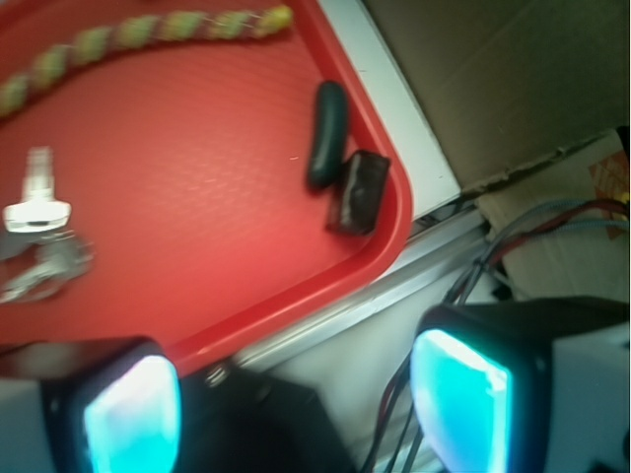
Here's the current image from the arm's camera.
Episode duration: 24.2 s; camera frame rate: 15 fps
[request] Please report the distance between the lens and the spot at (49, 118). (Unit: centimeters)
[reply] I'd estimate 20.5 cm.
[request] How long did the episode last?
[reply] 24.2 s
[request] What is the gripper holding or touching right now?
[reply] The gripper doesn't appear to be holding anything; its jaws are apart with nothing between them.
[request] Distance between the spot at (373, 46) and the box near (356, 192) please
(Unit: centimeters)
[reply] Roughly 12.8 cm in a straight line.
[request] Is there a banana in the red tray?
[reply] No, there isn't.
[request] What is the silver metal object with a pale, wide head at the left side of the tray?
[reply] It looks like a key, lying with other metal pieces.
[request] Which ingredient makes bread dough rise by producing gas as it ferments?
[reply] Yeast
[request] Has the box near (356, 192) got more than 33 cm of space between it and the camera?
[reply] no
